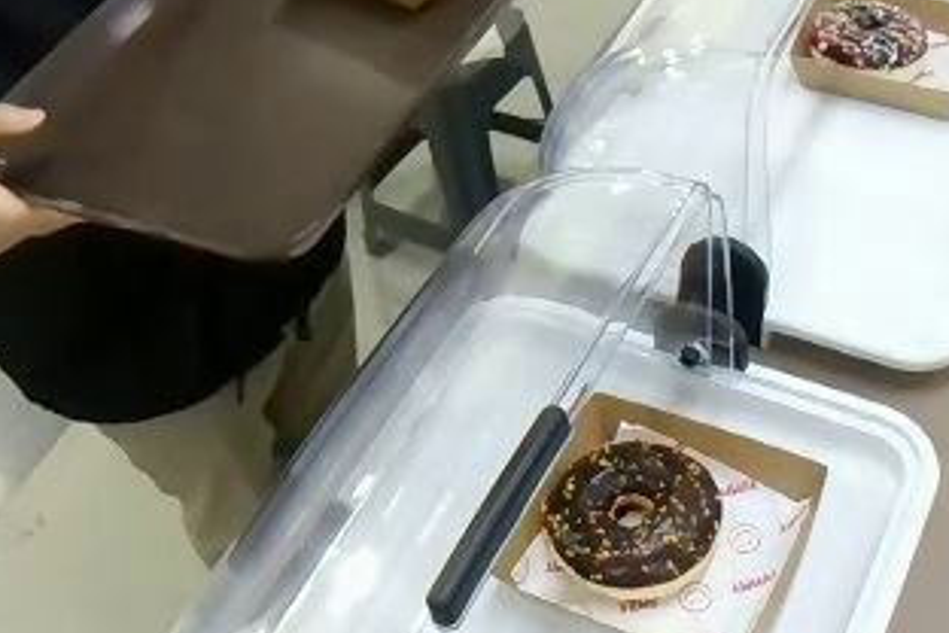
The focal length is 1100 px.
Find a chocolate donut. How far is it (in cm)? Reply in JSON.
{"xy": [634, 512], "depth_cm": 60.3}
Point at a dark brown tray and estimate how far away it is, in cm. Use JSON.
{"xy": [223, 104], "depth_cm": 53.4}
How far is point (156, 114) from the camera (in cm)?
53.1
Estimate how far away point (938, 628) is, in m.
0.589
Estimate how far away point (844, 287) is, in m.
0.728
